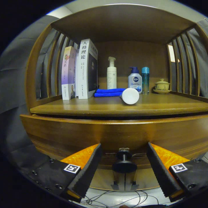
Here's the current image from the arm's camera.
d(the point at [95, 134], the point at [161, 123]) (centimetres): 10.2
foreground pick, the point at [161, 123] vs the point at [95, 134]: point at [161, 123]
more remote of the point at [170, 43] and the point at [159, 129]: point at [170, 43]
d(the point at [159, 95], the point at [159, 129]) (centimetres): 27.3
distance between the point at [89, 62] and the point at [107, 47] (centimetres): 24.4
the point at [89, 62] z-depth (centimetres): 32.0
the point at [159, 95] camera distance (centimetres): 33.5
